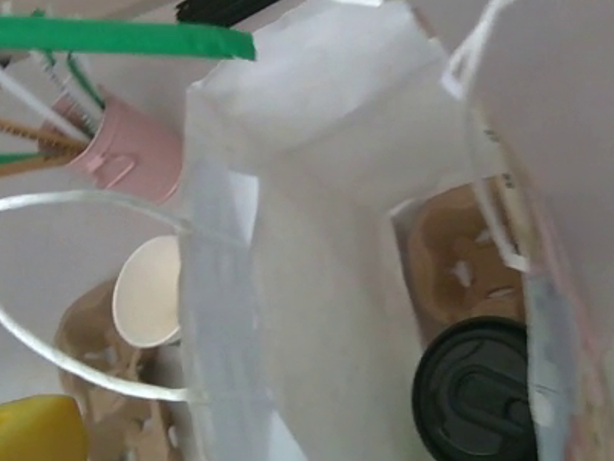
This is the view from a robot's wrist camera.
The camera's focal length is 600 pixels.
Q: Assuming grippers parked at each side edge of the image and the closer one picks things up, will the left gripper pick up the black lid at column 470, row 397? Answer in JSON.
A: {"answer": "no"}
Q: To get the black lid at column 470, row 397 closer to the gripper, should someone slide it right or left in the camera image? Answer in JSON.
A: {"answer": "left"}
